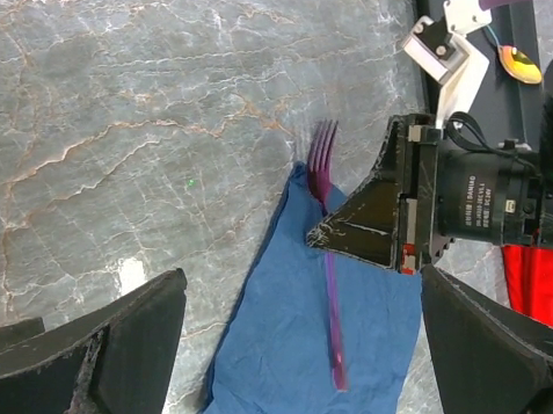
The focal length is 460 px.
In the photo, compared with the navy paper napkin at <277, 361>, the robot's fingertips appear higher.
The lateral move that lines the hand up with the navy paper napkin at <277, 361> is 2 cm to the left.
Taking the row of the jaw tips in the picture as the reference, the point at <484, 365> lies below it.
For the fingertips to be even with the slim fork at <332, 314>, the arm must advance 10 cm.
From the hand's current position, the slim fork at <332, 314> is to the right.
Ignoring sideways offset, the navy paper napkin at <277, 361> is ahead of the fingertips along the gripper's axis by 5 cm.
